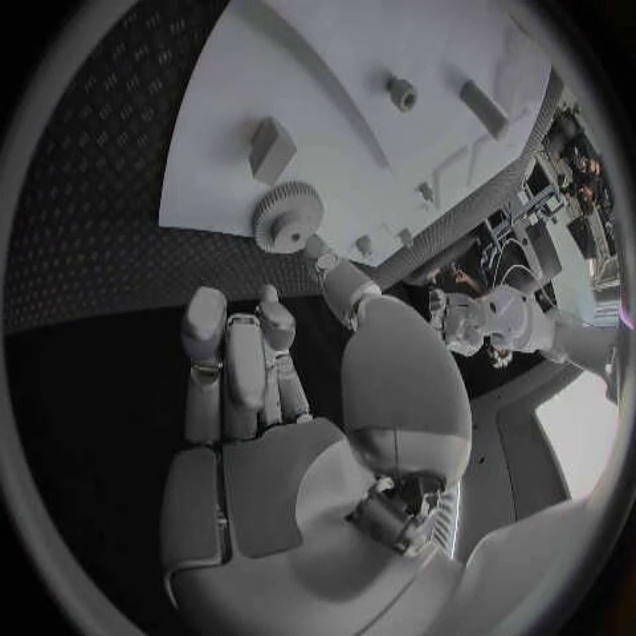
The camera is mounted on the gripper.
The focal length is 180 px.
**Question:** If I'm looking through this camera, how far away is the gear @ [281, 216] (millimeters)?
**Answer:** 125 millimeters.

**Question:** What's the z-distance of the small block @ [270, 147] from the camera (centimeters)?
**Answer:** That's 6.6 centimeters.

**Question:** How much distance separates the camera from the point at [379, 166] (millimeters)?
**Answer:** Somewhere near 131 millimeters.

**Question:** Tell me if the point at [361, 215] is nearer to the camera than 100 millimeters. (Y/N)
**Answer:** N.

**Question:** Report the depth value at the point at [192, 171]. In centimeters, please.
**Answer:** 7.8 centimeters.

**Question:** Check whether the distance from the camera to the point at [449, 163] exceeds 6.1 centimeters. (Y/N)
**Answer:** Y.

